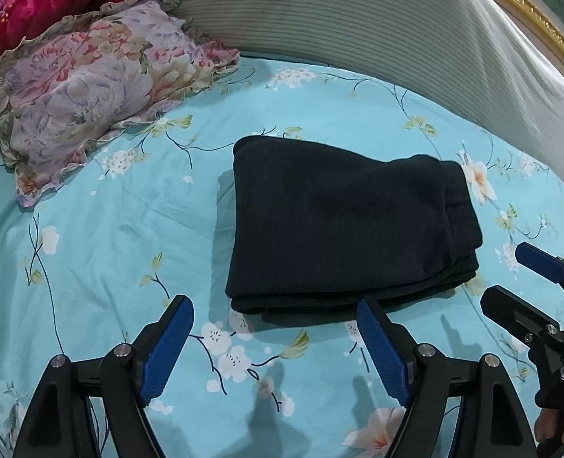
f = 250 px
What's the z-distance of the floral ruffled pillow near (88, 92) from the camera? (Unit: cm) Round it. 24 cm
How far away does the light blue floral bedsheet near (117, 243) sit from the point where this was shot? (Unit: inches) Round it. 9 in
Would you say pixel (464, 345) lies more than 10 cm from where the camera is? Yes
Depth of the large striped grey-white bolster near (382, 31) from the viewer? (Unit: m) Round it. 0.34 m
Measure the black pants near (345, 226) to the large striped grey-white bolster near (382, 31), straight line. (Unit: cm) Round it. 43 cm
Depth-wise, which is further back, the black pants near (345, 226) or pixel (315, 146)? Pixel (315, 146)
